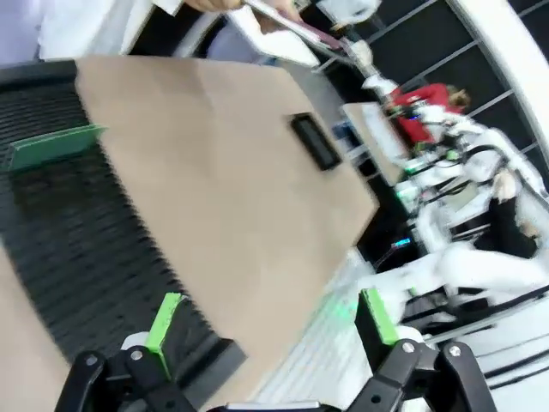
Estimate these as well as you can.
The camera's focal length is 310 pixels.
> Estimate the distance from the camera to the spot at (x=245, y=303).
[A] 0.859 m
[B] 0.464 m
B
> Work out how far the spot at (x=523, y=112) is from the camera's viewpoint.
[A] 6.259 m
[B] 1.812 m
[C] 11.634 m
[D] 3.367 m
D
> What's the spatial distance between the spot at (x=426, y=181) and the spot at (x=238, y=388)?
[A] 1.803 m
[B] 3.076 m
A
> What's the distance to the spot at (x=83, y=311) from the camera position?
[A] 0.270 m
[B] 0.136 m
A
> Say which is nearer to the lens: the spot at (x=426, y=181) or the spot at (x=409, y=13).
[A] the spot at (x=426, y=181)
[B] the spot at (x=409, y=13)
A
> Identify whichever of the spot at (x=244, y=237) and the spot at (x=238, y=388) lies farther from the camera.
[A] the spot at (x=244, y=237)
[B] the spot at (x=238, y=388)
A
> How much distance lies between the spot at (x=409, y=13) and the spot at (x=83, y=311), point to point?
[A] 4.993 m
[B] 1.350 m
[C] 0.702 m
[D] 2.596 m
A
